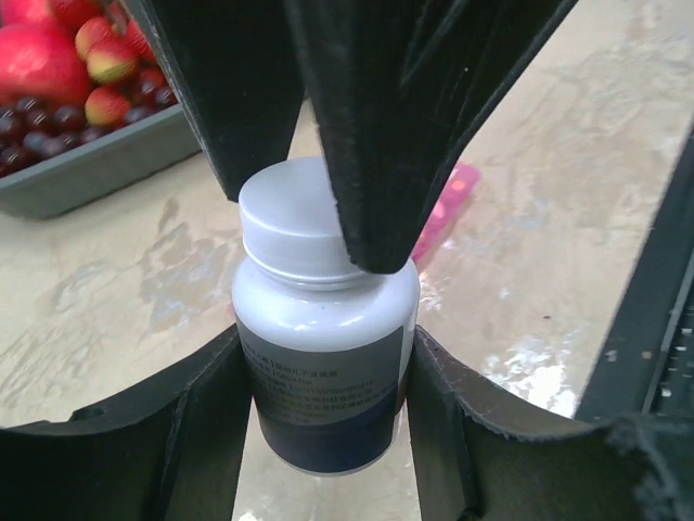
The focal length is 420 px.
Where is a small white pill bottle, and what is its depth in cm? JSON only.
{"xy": [326, 328], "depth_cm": 9.2}
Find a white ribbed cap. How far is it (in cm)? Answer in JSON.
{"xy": [293, 232], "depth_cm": 8.2}
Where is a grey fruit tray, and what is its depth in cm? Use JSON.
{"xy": [59, 185], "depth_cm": 31.0}
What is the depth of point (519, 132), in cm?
36.8
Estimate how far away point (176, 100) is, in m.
0.355
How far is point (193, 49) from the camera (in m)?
0.078
